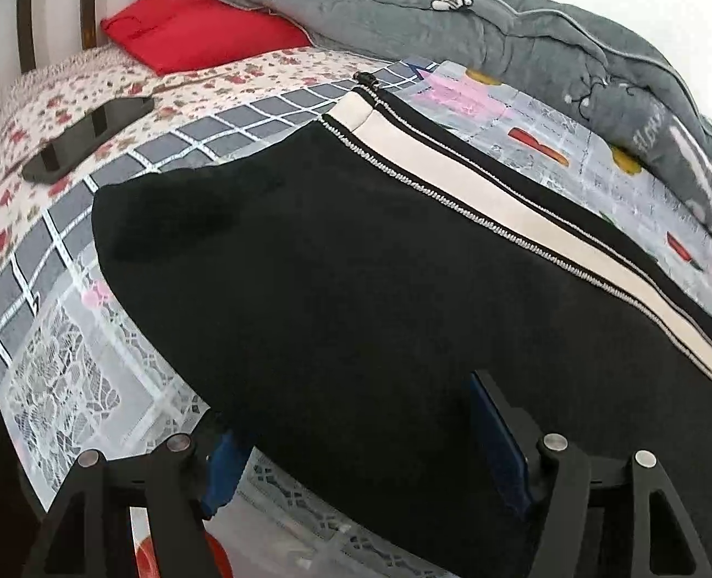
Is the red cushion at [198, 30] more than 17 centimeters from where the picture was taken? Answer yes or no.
yes

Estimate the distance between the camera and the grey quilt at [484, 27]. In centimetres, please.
39.5

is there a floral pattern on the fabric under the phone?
yes, the fabric under it has small red flowers on a pale background.

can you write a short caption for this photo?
a robot gripper reaches over a black garment with a pale stripe laid out on a patterned surface.

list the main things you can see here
black striped garment, phone, red cushion, grey bedding, patterned covers, gripper jaws

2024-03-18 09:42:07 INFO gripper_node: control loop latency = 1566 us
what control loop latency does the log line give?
1566 us

